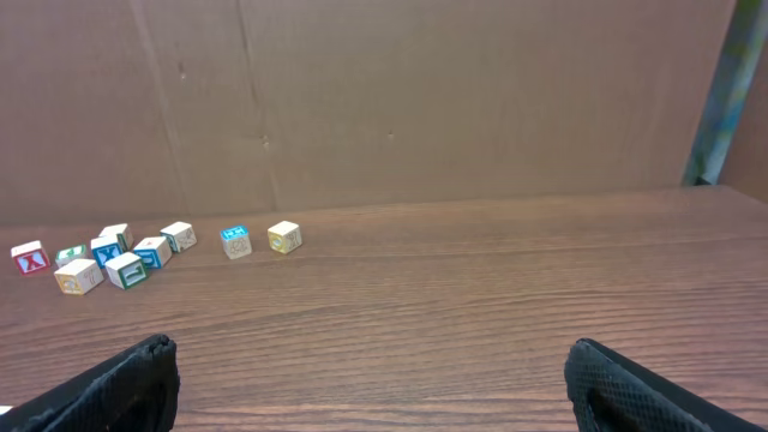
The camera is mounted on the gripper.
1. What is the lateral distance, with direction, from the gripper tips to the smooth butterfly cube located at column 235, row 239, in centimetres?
18.9 cm to the left
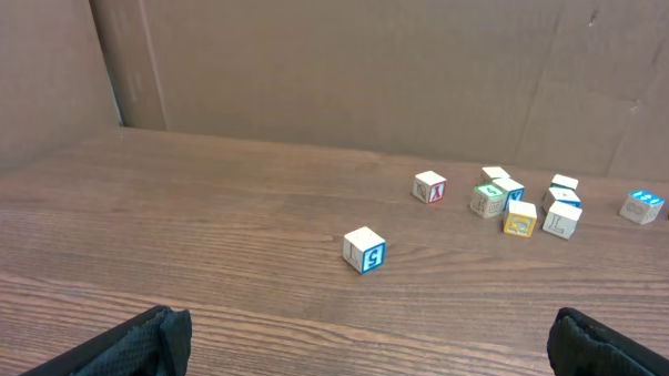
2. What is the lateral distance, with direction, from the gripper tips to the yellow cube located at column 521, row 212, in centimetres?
19.1 cm to the right
